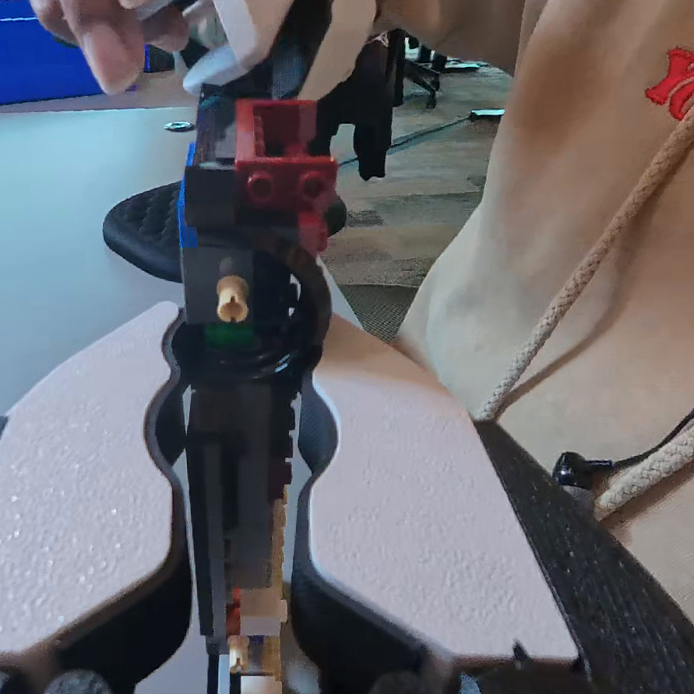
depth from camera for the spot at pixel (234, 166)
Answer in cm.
The camera is 9.7 cm from the spot at pixel (234, 166).
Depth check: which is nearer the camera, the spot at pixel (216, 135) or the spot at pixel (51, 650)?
That would be the spot at pixel (51, 650).
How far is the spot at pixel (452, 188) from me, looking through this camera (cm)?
Somewhere near 270.9 cm.
